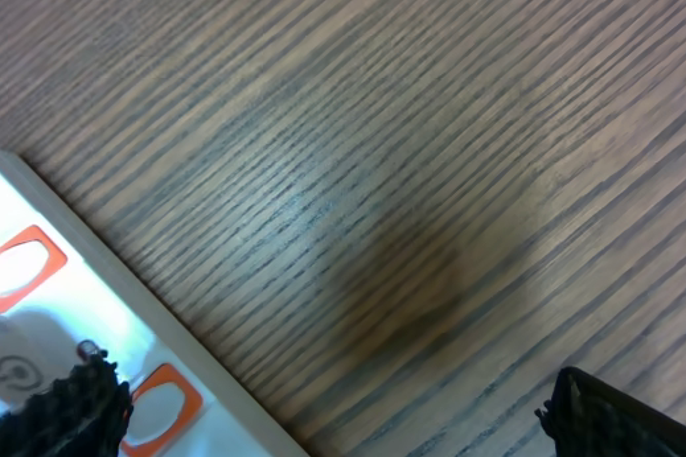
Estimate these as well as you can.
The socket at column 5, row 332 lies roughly 7.8 cm from the fingertips.
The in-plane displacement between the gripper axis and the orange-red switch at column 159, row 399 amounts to 4.9 cm to the left and 1.6 cm down.
